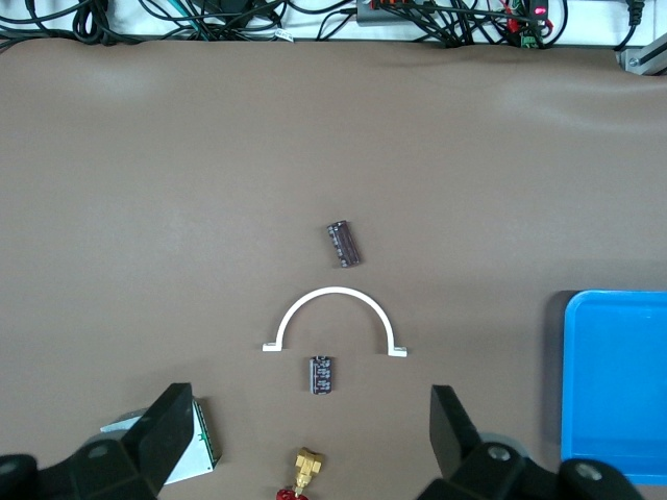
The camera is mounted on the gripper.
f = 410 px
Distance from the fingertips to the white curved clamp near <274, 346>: 40 centimeters.
